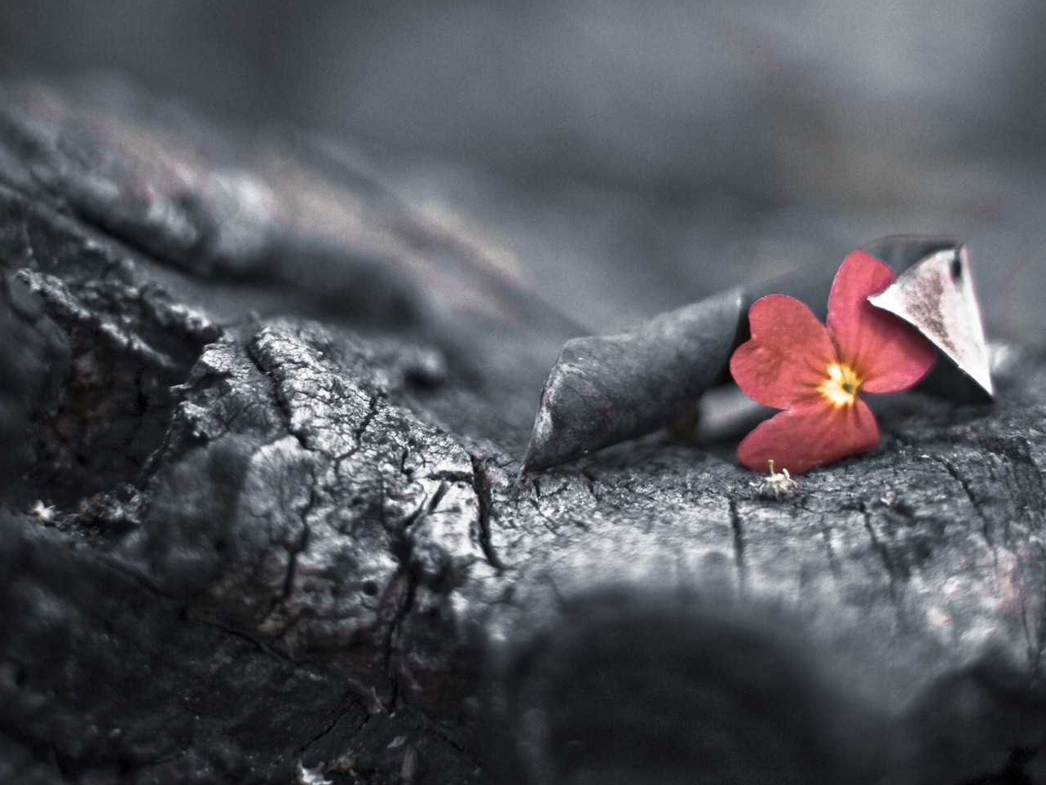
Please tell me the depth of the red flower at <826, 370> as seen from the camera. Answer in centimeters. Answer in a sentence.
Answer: The red flower at <826, 370> lies at roughly 10.0 cm from the camera.
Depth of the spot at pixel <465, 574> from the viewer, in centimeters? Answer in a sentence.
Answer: Relative to the camera, the spot at pixel <465, 574> sits at a depth of 9.1 cm.
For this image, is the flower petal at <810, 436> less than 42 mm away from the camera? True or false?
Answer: false
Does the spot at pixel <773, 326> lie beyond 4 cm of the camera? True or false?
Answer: true
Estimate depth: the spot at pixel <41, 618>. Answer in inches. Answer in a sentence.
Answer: Looking through the camera, the spot at pixel <41, 618> is about 3.5 in away.
